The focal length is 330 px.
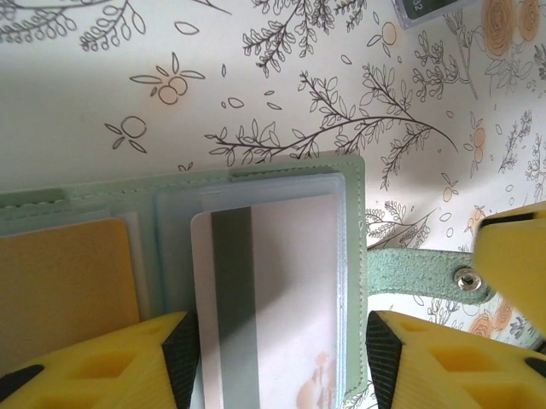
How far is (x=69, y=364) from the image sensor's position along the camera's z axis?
0.06m

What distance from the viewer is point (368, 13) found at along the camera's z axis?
0.417 feet

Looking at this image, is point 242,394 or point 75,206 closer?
point 75,206

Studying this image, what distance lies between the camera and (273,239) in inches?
4.10

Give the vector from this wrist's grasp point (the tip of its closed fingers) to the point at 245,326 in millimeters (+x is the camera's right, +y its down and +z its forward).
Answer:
(-11, 3, 8)

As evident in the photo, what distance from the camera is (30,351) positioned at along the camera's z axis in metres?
0.07

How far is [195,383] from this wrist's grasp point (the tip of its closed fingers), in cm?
3.0

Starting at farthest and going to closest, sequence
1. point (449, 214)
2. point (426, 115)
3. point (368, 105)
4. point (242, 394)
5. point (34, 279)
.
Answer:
1. point (449, 214)
2. point (426, 115)
3. point (368, 105)
4. point (242, 394)
5. point (34, 279)

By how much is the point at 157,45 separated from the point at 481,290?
13.6 centimetres

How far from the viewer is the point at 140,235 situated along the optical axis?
0.09 metres

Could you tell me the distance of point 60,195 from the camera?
0.255ft

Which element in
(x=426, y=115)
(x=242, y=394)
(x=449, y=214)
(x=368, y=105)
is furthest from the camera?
(x=449, y=214)

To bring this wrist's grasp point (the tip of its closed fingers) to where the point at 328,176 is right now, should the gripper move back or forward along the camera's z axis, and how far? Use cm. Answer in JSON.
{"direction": "forward", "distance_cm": 2.7}

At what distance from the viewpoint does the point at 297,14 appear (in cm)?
10.9

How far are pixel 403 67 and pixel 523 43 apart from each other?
123 mm

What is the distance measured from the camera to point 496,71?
0.19 metres

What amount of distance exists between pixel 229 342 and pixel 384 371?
0.04m

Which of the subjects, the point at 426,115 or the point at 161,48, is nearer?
the point at 161,48

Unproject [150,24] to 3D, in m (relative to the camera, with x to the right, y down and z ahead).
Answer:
(-0.032, -0.046, 0.084)

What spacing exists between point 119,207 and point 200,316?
3.7 cm

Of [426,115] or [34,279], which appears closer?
[34,279]

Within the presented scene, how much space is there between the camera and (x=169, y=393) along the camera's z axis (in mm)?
71

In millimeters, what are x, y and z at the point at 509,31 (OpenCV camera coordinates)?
(137, -101, 193)

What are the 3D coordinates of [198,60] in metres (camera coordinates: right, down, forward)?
(-0.022, -0.041, 0.093)

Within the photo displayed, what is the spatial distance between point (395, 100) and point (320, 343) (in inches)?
4.15

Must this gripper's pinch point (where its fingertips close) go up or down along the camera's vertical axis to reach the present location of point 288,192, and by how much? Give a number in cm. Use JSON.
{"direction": "up", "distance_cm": 3.8}

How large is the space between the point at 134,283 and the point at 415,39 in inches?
5.82
